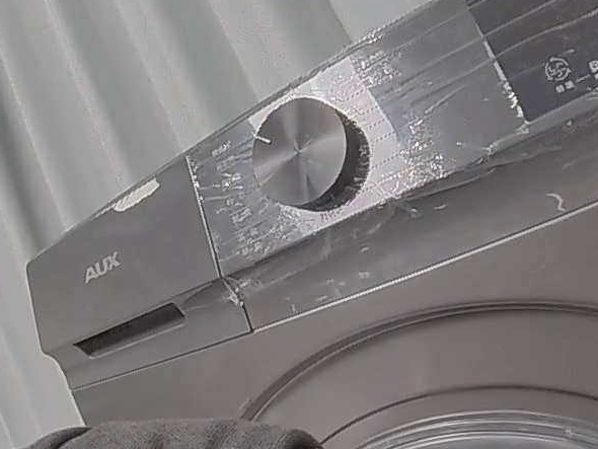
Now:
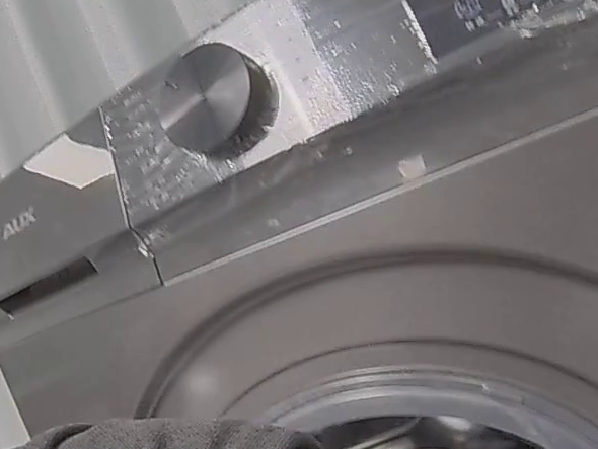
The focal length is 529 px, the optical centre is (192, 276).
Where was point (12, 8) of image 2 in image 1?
[65, 43]
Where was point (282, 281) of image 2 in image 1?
[372, 329]
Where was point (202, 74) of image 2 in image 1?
[296, 129]
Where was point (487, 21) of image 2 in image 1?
[576, 84]
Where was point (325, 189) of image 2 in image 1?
[418, 243]
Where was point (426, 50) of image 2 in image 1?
[517, 111]
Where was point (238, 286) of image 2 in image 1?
[329, 334]
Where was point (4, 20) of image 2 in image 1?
[57, 55]
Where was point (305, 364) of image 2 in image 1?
[392, 408]
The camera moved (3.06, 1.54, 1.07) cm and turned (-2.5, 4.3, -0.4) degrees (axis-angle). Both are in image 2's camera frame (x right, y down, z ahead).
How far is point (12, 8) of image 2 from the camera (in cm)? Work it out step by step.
Match in image 1: (65, 43)
Lens distortion: too large to triangulate
Estimated depth: about 98.4 cm
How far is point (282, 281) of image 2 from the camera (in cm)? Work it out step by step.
Match in image 1: (372, 329)
Lens distortion: too large to triangulate
Estimated depth: about 28.4 cm
